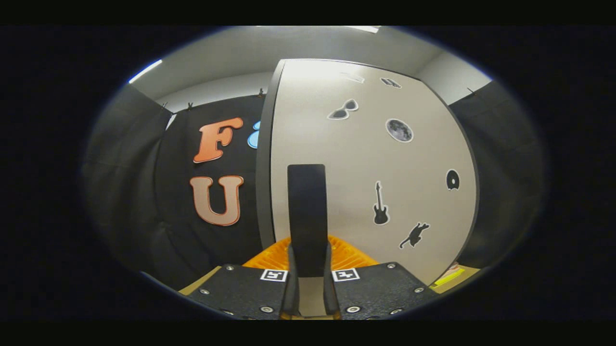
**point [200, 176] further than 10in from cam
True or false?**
True.

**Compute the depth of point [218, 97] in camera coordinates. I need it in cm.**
144.7cm.

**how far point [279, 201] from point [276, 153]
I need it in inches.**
2.4in.

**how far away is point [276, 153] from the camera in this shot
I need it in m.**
0.170m.

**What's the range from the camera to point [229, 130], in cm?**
70.6cm.

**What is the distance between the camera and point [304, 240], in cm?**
12.3cm.

